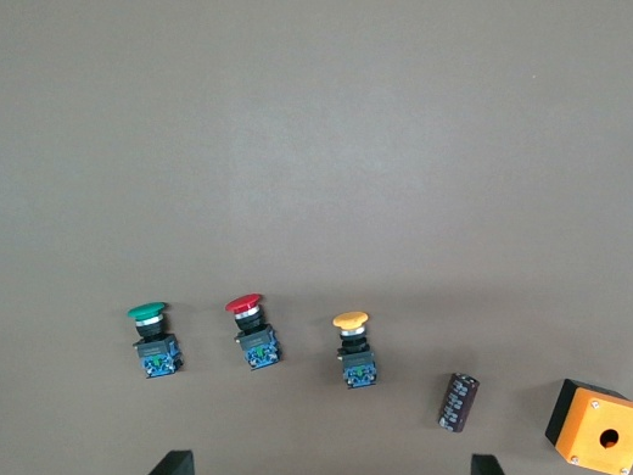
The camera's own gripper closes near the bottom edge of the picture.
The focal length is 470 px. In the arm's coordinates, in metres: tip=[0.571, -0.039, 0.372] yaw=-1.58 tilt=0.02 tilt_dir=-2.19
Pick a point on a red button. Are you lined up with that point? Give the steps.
Red button: at (245, 303)
Going straight down, the gripper lands at: (350, 305)
Gap right in the image ≈ -0.111 m
Gap up in the image ≈ 0.007 m
Image right, in the arm's axes = (cos(yaw), sin(yaw)) = (cos(-1.58), sin(-1.58)) = (-0.009, -1.000)
Image up, in the arm's axes = (-sin(yaw), cos(yaw)) = (1.000, -0.009)
Move = gap right × image right + gap up × image up = -0.111 × (-0.009, -1.000) + 0.007 × (1.000, -0.009) = (0.008, 0.111) m
New position = tip + move = (0.571, -0.039) + (0.008, 0.111) = (0.579, 0.072) m
Length of the move = √(0.008² + 0.111²) = 0.111 m
Lined up (within 0.02 m)? 0.111 ≥ 0.02, so no
